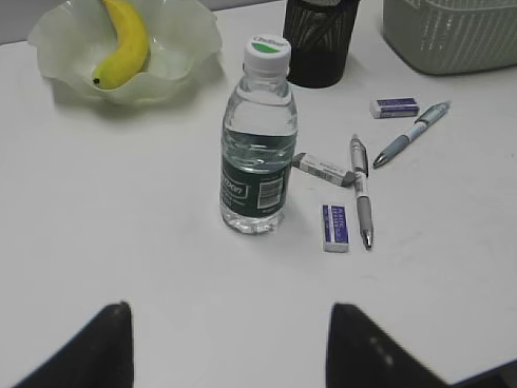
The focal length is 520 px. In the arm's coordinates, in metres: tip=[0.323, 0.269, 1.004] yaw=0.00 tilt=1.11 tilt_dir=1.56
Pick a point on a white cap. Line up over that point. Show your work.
White cap: at (267, 52)
Spot straight below the gripper: below the image
Offset right in the image ≈ 0.030 m
Offset up in the image ≈ 0.251 m
Image right, in the arm's axes = (cos(yaw), sin(yaw)) = (cos(0.00), sin(0.00)) = (1.000, 0.000)
Image up, in the arm's axes = (-sin(yaw), cos(yaw)) = (0.000, 1.000)
Move = offset right × image right + offset up × image up = 0.030 × (1.000, 0.000) + 0.251 × (0.000, 1.000) = (0.030, 0.251) m
Goal = tip + move = (0.323, 0.269) + (0.030, 0.251) = (0.353, 0.520) m
Length of the move = √(0.030² + 0.251²) = 0.253 m
Lined up before moving (within 0.02 m)? 0.253 ≥ 0.02, so no
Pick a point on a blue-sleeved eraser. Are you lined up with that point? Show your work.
Blue-sleeved eraser: at (336, 230)
Spot straight below the gripper: below the image
Offset right in the image ≈ 0.105 m
Offset up in the image ≈ 0.229 m
Image right, in the arm's axes = (cos(yaw), sin(yaw)) = (cos(0.00), sin(0.00)) = (1.000, 0.000)
Image up, in the arm's axes = (-sin(yaw), cos(yaw)) = (0.000, 1.000)
Move = offset right × image right + offset up × image up = 0.105 × (1.000, 0.000) + 0.229 × (0.000, 1.000) = (0.105, 0.229) m
Goal = tip + move = (0.323, 0.269) + (0.105, 0.229) = (0.428, 0.498) m
Length of the move = √(0.105² + 0.229²) = 0.252 m
Lined up (within 0.02 m)? 0.252 ≥ 0.02, so no
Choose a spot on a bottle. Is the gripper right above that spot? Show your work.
Bottle: at (261, 115)
Spot straight below the gripper: below the image
Offset right in the image ≈ 0.030 m
Offset up in the image ≈ 0.239 m
Image right, in the arm's axes = (cos(yaw), sin(yaw)) = (cos(0.00), sin(0.00)) = (1.000, 0.000)
Image up, in the arm's axes = (-sin(yaw), cos(yaw)) = (0.000, 1.000)
Move = offset right × image right + offset up × image up = 0.030 × (1.000, 0.000) + 0.239 × (0.000, 1.000) = (0.030, 0.239) m
Goal = tip + move = (0.323, 0.269) + (0.030, 0.239) = (0.353, 0.508) m
Length of the move = √(0.030² + 0.239²) = 0.241 m
Lined up (within 0.02 m)? 0.241 ≥ 0.02, so no
